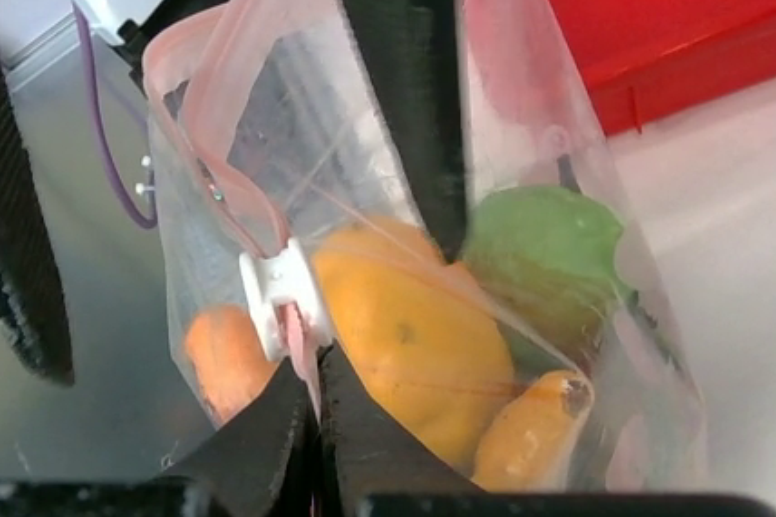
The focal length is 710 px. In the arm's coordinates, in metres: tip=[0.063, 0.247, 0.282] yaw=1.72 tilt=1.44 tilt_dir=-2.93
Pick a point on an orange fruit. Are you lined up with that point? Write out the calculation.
Orange fruit: pixel (426, 352)
Spot straight below the gripper: (310, 387)
Offset right in the picture ≈ 0.007 m
Offset up in the picture ≈ 0.037 m
Picture right, in the arm's axes = (cos(yaw), sin(yaw)) = (cos(1.72), sin(1.72)) = (-0.149, 0.989)
Picture up, in the arm's axes = (-sin(yaw), cos(yaw)) = (-0.989, -0.149)
Move = offset right · picture right + offset up · picture up = 0.007 · (-0.149, 0.989) + 0.037 · (-0.989, -0.149) = (-0.038, 0.001) m
Target = tip + move = (0.063, 0.247) + (-0.038, 0.001) = (0.025, 0.248) m
Length of the move = √((-0.038)² + 0.001²) = 0.038 m
Lined up (within 0.02 m)? 0.038 ≥ 0.02, so no
